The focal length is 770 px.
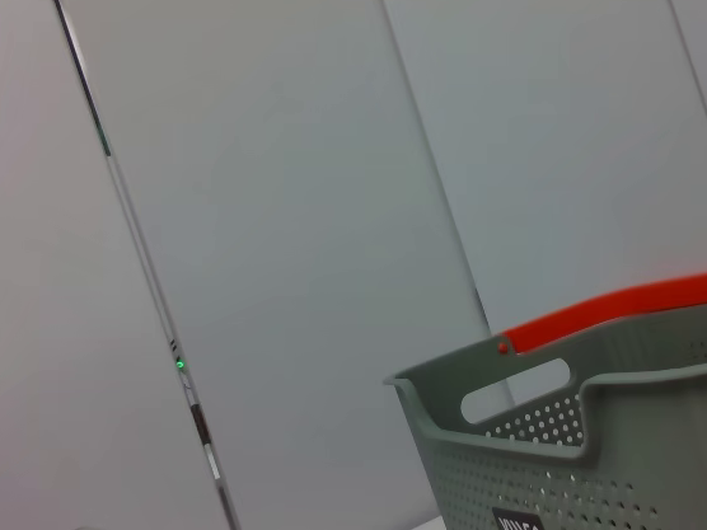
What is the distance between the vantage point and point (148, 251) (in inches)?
32.85

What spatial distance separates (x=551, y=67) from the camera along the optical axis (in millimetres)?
733

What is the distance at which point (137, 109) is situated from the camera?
848 mm

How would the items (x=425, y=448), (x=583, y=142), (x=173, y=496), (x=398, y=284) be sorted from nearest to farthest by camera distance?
(x=425, y=448) → (x=583, y=142) → (x=173, y=496) → (x=398, y=284)

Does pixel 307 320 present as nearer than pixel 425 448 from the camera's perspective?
No

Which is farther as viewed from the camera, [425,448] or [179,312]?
[179,312]

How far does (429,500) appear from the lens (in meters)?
0.890

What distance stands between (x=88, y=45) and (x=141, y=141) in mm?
115

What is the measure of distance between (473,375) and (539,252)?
21.8 cm

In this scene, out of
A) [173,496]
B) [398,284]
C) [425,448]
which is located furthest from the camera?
[398,284]

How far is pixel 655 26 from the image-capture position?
617 millimetres

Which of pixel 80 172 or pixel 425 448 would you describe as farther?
pixel 80 172

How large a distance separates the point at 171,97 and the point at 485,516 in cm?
57.6

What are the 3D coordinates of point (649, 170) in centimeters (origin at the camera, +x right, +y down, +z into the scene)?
(25.3, -8.1, 65.8)

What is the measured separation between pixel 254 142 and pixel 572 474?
593mm

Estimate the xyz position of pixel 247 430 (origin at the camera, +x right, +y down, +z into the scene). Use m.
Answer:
(-0.115, 0.180, 0.843)

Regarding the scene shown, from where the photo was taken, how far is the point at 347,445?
873 millimetres

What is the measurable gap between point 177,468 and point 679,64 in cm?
61.5

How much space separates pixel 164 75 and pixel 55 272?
0.244 meters

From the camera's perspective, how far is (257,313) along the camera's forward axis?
0.861 metres

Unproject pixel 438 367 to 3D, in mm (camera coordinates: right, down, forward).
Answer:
(70, 85, 634)

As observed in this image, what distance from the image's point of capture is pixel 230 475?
2.731 feet

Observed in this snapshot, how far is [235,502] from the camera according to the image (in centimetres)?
83.1
